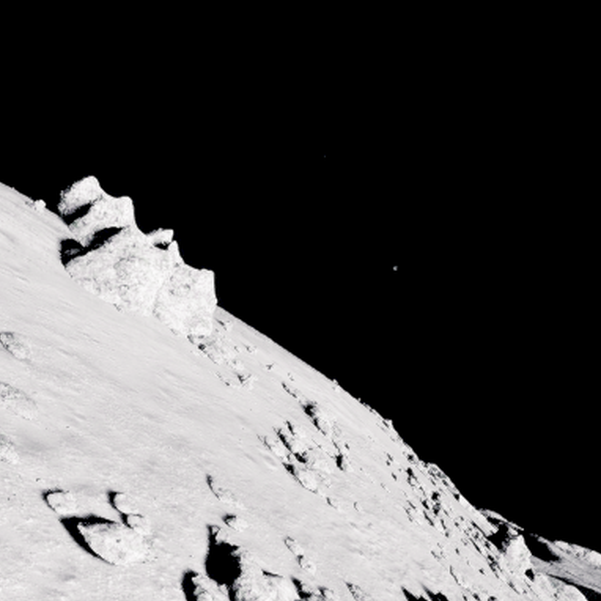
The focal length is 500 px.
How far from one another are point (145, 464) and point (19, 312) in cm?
582

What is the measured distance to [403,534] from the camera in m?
19.6

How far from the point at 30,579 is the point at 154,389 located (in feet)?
27.7

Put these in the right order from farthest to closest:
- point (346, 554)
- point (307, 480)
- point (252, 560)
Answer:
point (307, 480) → point (346, 554) → point (252, 560)

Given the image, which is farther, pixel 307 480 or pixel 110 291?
pixel 110 291

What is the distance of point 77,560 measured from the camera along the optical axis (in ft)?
26.2

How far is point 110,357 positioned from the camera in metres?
15.5

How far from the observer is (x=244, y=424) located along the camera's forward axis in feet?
58.9

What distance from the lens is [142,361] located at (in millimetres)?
16823

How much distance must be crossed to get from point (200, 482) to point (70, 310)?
7.48 metres

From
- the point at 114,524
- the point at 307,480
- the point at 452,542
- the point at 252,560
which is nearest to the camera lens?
the point at 114,524

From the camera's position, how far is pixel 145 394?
1484cm

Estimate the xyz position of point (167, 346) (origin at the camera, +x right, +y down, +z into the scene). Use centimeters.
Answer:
(-485, 185, 1958)

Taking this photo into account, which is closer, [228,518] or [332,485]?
[228,518]

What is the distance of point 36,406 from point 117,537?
3787mm

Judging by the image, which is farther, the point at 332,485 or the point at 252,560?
the point at 332,485

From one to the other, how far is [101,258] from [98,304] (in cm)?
213

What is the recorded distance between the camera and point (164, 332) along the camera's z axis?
20.8 meters

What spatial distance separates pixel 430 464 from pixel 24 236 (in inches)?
1820

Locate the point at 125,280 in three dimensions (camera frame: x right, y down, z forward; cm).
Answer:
(-643, -62, 1994)

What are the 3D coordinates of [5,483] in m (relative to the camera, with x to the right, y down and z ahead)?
(-4.66, 3.00, 8.56)

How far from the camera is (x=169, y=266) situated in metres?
21.1

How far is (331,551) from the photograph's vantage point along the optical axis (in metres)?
13.7
